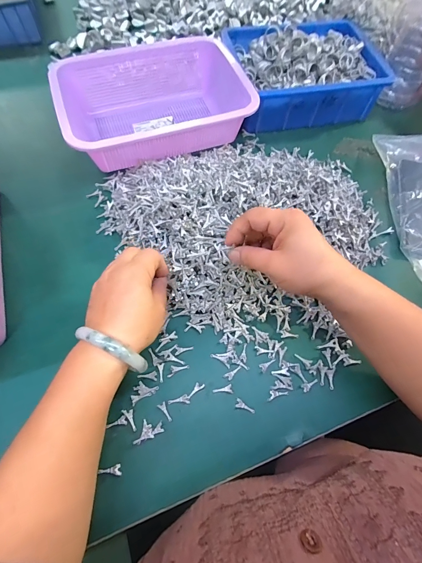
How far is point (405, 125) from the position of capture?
0.527m

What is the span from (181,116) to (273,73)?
0.159m

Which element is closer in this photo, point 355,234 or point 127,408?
point 127,408

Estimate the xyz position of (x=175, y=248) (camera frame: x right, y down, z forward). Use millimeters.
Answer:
(-41, -39, 345)

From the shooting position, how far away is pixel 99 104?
47.5 cm

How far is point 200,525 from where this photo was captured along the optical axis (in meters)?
0.220

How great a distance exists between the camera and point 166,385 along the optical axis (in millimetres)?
311

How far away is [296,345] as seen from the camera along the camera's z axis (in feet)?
1.104

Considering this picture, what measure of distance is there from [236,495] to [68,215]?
0.380 metres

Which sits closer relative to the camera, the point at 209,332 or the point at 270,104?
the point at 209,332

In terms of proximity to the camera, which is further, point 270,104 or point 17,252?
point 270,104

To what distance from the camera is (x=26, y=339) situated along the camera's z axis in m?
0.329

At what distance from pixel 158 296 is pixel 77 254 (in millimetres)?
158

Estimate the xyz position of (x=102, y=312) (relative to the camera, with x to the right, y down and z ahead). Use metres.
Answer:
(-0.092, 0.026, 0.249)

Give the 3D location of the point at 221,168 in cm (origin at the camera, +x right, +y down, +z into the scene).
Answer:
(1.4, -14.6, 38.0)

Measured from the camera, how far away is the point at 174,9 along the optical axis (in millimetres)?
594

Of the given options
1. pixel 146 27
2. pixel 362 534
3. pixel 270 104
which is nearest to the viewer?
pixel 362 534

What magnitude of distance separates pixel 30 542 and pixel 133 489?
0.093 metres

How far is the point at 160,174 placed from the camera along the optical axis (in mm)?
391

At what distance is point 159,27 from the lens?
57.1 centimetres

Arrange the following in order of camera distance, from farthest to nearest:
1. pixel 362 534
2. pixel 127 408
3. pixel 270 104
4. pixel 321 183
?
pixel 270 104
pixel 321 183
pixel 127 408
pixel 362 534

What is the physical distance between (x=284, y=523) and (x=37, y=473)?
0.174 metres

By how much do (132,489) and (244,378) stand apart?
0.146 metres
